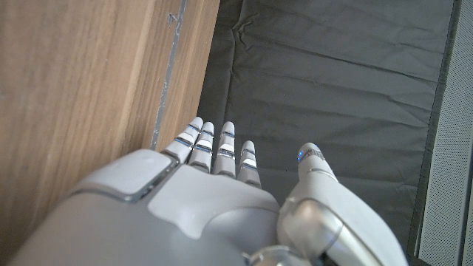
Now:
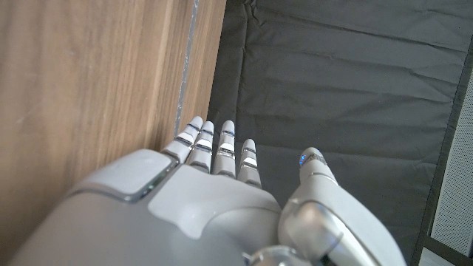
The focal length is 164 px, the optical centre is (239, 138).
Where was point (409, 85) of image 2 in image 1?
[388, 110]
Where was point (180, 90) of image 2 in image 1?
[158, 115]
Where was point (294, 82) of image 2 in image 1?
[280, 104]
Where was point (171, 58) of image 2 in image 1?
[146, 85]
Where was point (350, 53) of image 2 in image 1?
[333, 79]
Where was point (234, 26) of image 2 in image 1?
[222, 50]
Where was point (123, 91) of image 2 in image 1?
[78, 127]
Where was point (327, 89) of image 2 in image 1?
[311, 111]
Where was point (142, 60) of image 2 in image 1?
[106, 92]
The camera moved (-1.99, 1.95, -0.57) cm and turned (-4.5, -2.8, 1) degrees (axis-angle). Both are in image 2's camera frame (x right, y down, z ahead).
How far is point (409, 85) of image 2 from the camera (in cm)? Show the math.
Match in image 1: (388, 110)
Lens distortion: small
Corrected for the turn = (388, 110) rotated by (4.5, 2.8, -1) degrees = (406, 92)
Parallax in y = 92 − 85 = 7 px, too small to triangulate
Depth by eye ≈ 56.0 cm
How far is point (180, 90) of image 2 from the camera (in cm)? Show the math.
Match in image 1: (158, 115)
Lens distortion: small
Corrected for the turn = (158, 115) rotated by (4.5, 2.8, -1) degrees = (166, 104)
Parallax in x = 166 − 180 = -14 px
Pixels from centre = 166 − 239 = -73 px
Depth = (focal length × move right − pixels from centre × move ahead) / parallax = (164 × (-1.99) − (-73) × (-0.57)) / (-14) = (-326.36 − 41.61) / (-14) = -367.97 / (-14) = 26.3 cm
